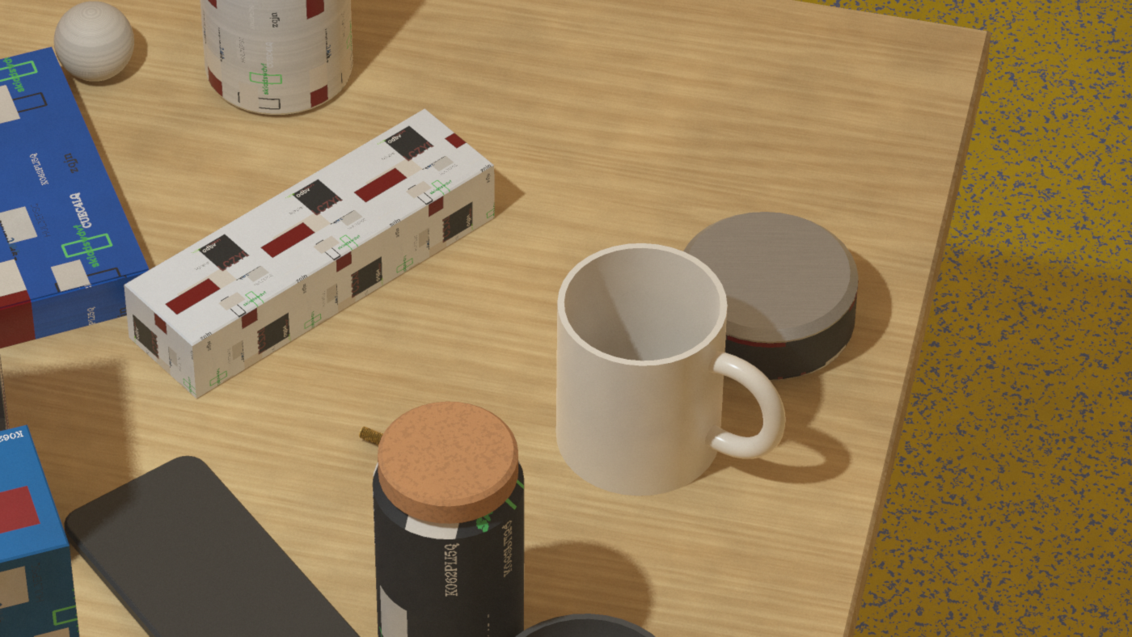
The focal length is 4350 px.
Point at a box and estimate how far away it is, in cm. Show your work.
Position in the image: (309, 252)
Edge pixels: (144, 351), (475, 150)
Size in pixels = √((475 − 144)² + (351 − 150)²) = 387 px
Actual size ≈ 18.8 cm
Depth = focal length × actual size / size in pixels = 4350 × 18.8 / 387 = 211.3 cm
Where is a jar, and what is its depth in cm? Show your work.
Position in the image: (449, 525)
Edge pixels: (373, 519), (524, 519)
Size in pixels = 524 − 373 = 151 px
Actual size ≈ 6.4 cm
Depth = focal length × actual size / size in pixels = 4350 × 6.4 / 151 = 184.4 cm
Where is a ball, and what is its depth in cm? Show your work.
Position in the image: (94, 40)
Edge pixels: (58, 58), (129, 23)
Size in pixels = √((129 − 58)² + (58 − 23)²) = 79 px
Actual size ≈ 3.9 cm
Depth = focal length × actual size / size in pixels = 4350 × 3.9 / 79 = 214.7 cm
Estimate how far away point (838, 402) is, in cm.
202.6
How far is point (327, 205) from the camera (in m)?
2.06
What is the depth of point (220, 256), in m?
2.04
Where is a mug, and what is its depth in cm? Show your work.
Position in the image: (649, 402)
Edge pixels: (604, 250), (691, 481)
Size in pixels = √((691 − 604)² + (481 − 250)²) = 247 px
Actual size ≈ 11.4 cm
Depth = focal length × actual size / size in pixels = 4350 × 11.4 / 247 = 200.8 cm
